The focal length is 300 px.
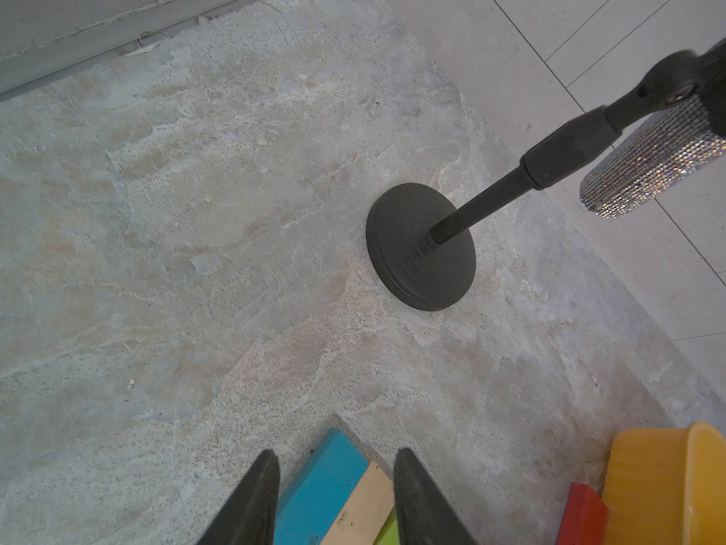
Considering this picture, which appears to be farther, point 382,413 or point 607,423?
point 607,423

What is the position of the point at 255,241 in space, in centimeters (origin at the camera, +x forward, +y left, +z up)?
(21.2, 7.7, 2.0)

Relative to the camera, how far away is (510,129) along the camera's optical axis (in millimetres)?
412

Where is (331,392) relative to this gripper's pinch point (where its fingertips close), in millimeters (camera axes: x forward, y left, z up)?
(112, 15, -23)

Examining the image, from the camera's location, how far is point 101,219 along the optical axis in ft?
0.561

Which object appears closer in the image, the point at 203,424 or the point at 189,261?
the point at 203,424

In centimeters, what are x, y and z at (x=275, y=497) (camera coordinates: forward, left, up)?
(8.6, 2.6, -6.3)

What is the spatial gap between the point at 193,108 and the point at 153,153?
1.88 inches

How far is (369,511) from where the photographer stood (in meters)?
0.181

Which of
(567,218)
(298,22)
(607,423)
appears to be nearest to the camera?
(298,22)

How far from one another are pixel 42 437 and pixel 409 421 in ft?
0.700

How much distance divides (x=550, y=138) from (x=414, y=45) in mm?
276

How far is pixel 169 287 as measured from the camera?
0.582 ft

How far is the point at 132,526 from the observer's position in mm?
137

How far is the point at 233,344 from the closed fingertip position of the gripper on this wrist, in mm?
119

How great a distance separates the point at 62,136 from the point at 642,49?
0.488 m

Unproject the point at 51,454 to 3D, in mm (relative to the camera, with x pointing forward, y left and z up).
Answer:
(131, 150, -82)

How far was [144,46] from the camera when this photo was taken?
21.9cm

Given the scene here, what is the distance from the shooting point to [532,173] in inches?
7.33

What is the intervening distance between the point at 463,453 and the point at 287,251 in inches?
7.90

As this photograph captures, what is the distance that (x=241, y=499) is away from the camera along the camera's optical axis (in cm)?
6.7

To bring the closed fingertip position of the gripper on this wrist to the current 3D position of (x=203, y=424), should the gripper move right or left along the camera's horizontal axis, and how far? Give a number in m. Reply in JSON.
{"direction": "left", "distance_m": 0.084}

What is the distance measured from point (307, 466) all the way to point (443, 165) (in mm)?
293

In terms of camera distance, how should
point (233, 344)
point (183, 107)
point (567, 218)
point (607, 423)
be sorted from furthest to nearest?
point (567, 218) → point (607, 423) → point (183, 107) → point (233, 344)

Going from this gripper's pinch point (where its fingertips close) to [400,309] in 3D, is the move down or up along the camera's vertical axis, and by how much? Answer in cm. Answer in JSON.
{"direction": "up", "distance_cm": 2.5}

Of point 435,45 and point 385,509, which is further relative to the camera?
point 435,45

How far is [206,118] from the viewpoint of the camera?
0.733 feet
